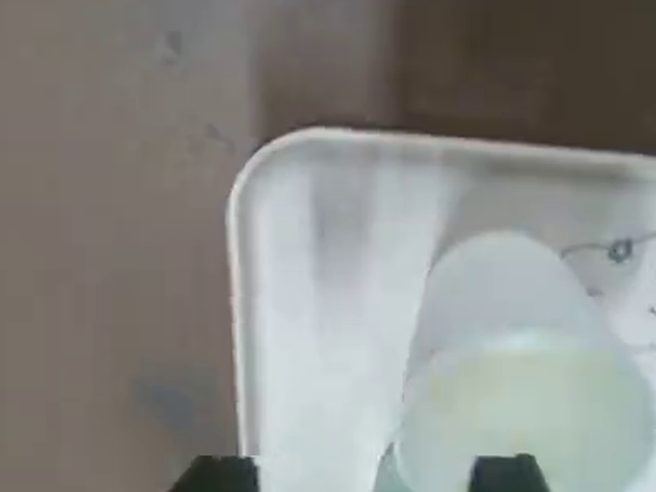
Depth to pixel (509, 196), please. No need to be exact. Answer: 23 cm.
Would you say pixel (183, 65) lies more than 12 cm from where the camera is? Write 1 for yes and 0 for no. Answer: 1
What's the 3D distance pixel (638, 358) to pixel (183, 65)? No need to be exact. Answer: 21 cm.
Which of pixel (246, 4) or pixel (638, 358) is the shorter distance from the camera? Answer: Pixel (246, 4).
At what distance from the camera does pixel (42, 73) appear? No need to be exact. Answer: 23 cm.
